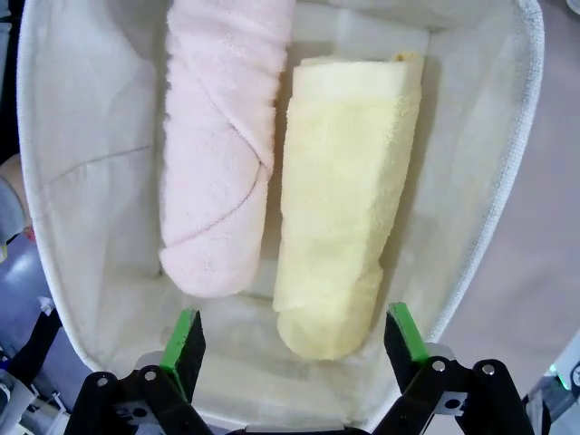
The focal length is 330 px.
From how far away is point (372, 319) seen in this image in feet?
0.80

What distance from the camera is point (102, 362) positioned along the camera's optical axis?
20.1 centimetres

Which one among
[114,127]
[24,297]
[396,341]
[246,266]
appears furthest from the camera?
[24,297]

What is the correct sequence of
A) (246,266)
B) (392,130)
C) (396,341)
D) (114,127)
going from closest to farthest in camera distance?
(396,341)
(392,130)
(114,127)
(246,266)

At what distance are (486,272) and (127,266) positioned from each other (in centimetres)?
32.9

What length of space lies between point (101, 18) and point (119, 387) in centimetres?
18.6

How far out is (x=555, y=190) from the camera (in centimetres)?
23.1

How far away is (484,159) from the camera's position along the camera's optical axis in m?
0.12

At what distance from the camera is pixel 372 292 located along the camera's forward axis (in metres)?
0.22

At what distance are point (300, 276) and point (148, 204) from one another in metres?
0.14

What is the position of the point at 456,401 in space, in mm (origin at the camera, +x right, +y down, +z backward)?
(57, 61, -90)

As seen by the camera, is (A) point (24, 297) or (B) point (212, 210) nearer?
(B) point (212, 210)

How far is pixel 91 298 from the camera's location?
197mm

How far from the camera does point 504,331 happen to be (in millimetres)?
307

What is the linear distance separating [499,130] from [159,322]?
0.900 ft

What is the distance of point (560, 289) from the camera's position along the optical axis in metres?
0.28

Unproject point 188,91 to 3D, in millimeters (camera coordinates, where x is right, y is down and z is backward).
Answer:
(-56, -73, -167)

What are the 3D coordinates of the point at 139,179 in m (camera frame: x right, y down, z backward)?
(-0.116, -0.033, -0.235)

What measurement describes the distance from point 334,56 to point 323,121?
75 millimetres

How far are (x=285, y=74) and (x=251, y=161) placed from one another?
0.235 ft

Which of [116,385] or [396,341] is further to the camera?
[396,341]

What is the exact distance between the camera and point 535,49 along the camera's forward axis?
0.269 ft

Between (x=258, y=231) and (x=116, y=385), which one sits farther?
(x=258, y=231)
